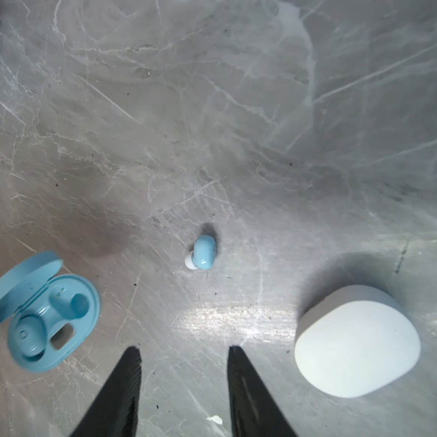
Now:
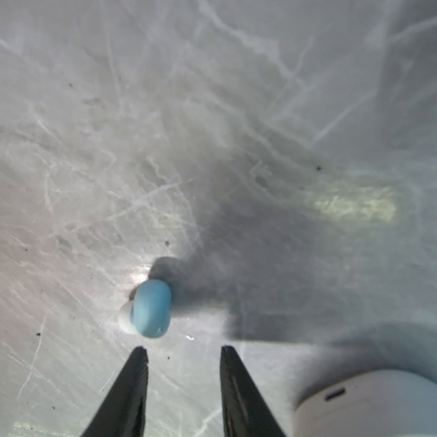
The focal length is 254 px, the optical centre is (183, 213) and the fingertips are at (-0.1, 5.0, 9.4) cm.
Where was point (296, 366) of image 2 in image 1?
[296, 290]
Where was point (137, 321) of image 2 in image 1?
[194, 261]
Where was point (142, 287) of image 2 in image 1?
[199, 240]
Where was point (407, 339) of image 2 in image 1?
[361, 264]
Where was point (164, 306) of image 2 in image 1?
[210, 250]
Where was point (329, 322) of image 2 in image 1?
[312, 257]
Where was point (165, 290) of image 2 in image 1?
[212, 241]
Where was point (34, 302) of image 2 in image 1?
[134, 261]
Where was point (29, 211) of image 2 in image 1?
[138, 203]
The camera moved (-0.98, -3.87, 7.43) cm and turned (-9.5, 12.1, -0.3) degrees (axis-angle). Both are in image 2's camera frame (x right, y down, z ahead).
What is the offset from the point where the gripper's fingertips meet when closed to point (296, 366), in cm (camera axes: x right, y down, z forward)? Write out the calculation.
In image 1: (296, 290)
Lens distortion: small
Without the rotation = (296, 290) rotated by (9.5, -12.1, 0.3) degrees = (233, 243)
Parallax in y = 243 - 366 = -123 px
Pixels from centre = 243 - 213 = 30 px
Depth = (focal length × move down - pixels from centre × move ahead) / parallax = (254 × (-3.87) - 30 × 7.43) / (-123) = (-982.98 - 222.9) / (-123) = -1205.88 / (-123) = 9.8 cm
Right of the camera ≈ 4.4 cm
Down from the camera ≈ 5.5 cm
Offset = (right, down, depth) - fingertips = (4.4, 5.5, 9.8) - (-0.1, 5.0, 9.4) = (4.5, 0.5, 0.4) cm
Between the fingers? maybe
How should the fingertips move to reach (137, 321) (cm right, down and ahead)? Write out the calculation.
In image 1: (194, 261)
Lens distortion: small
Without the rotation = (194, 261) rotated by (9.5, -12.1, 0.3) degrees = (140, 218)
Parallax in y = 218 - 321 = -103 px
Pixels from centre = 218 - 213 = 5 px
Depth = (focal length × move down - pixels from centre × move ahead) / parallax = (254 × (-3.87) - 5 × 7.43) / (-103) = (-982.98 - 37.15) / (-103) = -1020.13 / (-103) = 9.9 cm
Right of the camera ≈ -1.8 cm
Down from the camera ≈ 3.9 cm
Offset = (right, down, depth) - fingertips = (-1.8, 3.9, 9.9) - (-0.1, 5.0, 9.4) = (-1.7, -1.1, 0.5) cm
Between the fingers? maybe
